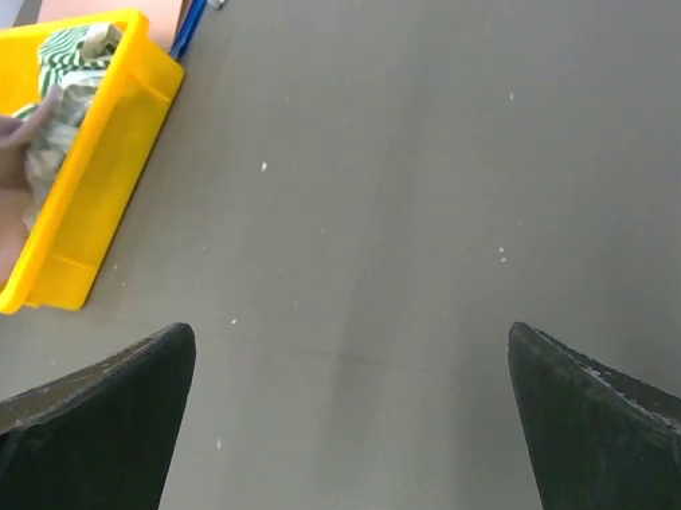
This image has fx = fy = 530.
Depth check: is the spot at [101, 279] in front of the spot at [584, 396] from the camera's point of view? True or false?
false
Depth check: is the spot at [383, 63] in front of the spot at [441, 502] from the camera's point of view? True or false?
false
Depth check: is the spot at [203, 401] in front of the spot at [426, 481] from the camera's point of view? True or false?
false
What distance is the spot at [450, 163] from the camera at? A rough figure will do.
roughly 28 cm
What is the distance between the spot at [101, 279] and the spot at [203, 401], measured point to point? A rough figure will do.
roughly 17 cm
